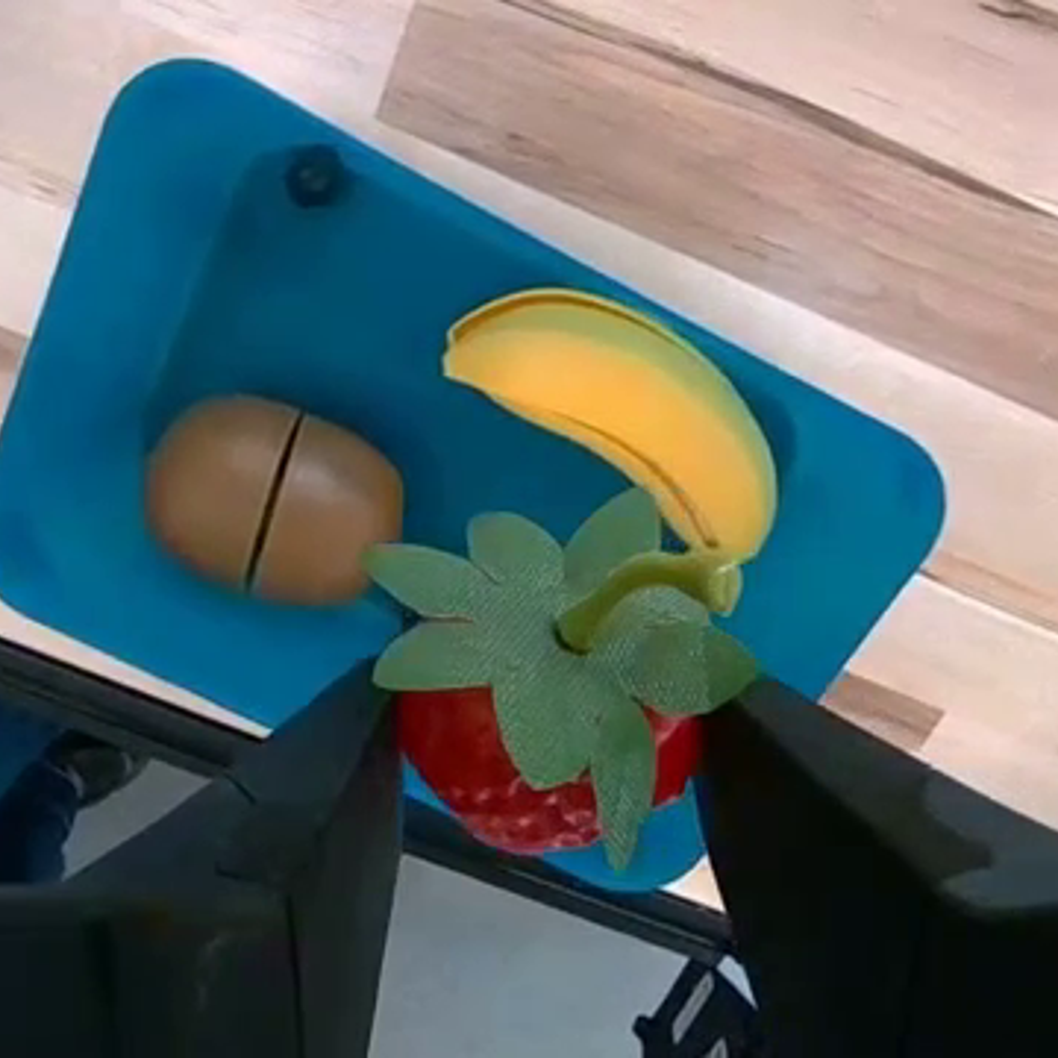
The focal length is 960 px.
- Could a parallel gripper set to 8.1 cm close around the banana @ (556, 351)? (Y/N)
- Y
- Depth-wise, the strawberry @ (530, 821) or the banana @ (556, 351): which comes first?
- The strawberry, it seems.
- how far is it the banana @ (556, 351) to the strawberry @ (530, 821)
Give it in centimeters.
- It comes to 14.7 cm.
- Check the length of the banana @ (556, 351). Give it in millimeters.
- 86 mm, roughly.
